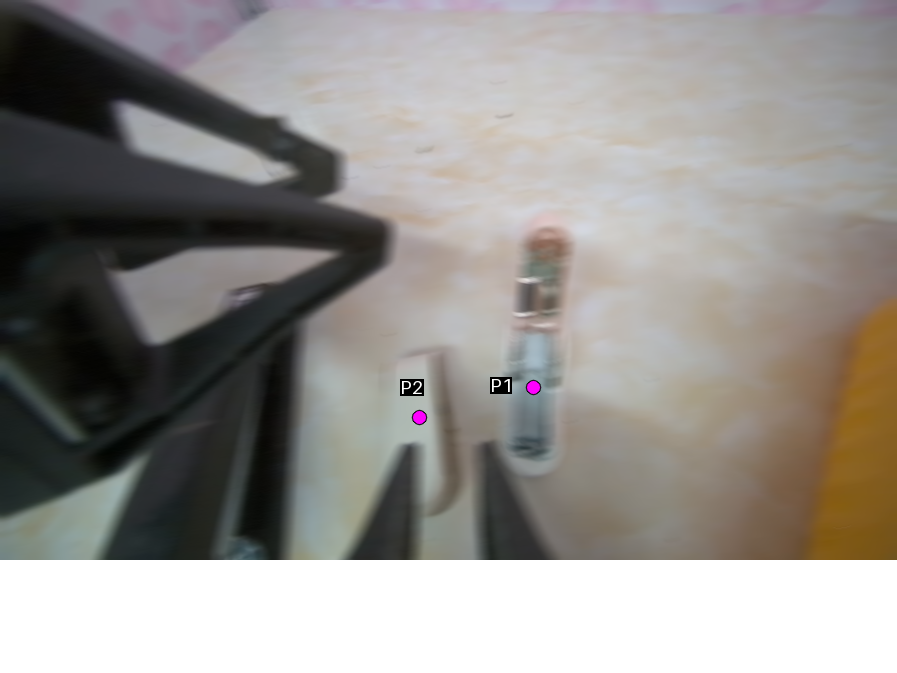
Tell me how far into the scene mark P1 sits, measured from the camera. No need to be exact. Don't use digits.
Fifteen centimetres

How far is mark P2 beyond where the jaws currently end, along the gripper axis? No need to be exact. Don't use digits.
Three centimetres

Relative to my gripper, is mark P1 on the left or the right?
Right

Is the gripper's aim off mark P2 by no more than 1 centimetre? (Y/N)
N

